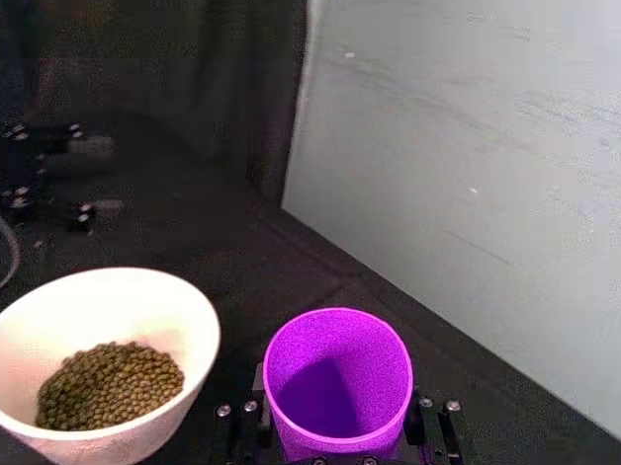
please estimate depth for point column 576, row 27
Report lengths in cm. Number only.

51.5

Guess how far point column 537, row 313 is from the lens. Report lengths in cm. Number only.

65.4

Guess how far point column 472, row 275 is from the lens. Report lengths in cm. Number only.

71.3

Is distance camera to point column 170, row 193 smaller than 30cm? Return a boolean.

false

